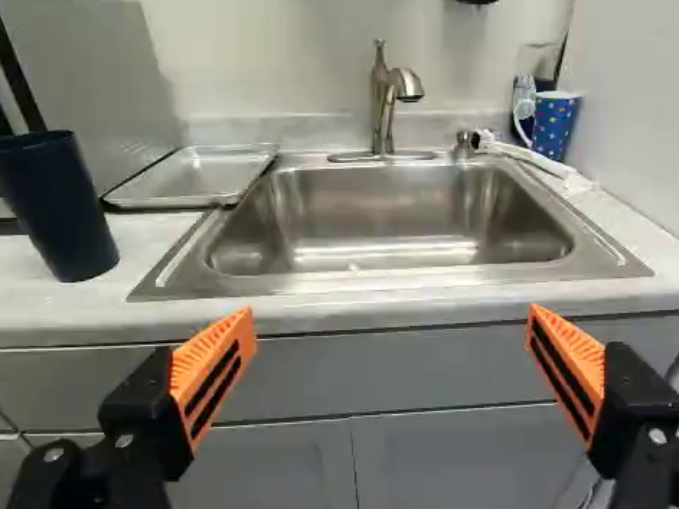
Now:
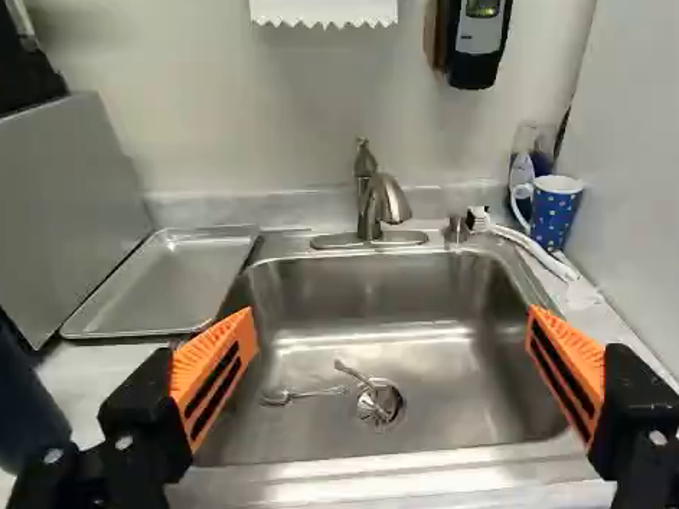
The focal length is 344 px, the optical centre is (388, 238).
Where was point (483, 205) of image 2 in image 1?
[488, 128]
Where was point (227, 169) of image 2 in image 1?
[250, 91]
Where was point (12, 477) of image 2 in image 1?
[63, 285]
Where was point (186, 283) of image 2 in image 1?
[214, 180]
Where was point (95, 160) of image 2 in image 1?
[136, 62]
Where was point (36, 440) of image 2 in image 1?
[92, 245]
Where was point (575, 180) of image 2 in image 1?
[575, 93]
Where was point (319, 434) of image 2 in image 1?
hidden
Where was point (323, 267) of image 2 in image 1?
[339, 178]
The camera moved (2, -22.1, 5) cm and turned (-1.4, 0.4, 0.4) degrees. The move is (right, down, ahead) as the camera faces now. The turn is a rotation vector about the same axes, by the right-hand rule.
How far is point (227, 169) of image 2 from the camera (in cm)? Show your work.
Same point in image 1: (250, 91)
Lens distortion: small
With the camera's turn undone = (250, 91) rotated by (1.4, -0.4, -0.4) degrees = (245, 82)
Parallax in y = 82 - 169 = -87 px
Pixels from centre = 82 - 238 = -156 px
Depth = (focal length · move down - pixels from centre · move ahead) / parallax = (344 · (-22.1) - (-156) · 5) / (-87) = (-7602.4 - (-780)) / (-87) = -6822.4 / (-87) = 78.4 cm
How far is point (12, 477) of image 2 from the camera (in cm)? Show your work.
Same point in image 1: (63, 285)
Lens distortion: too large to triangulate
Estimated depth ≈ 37.1 cm
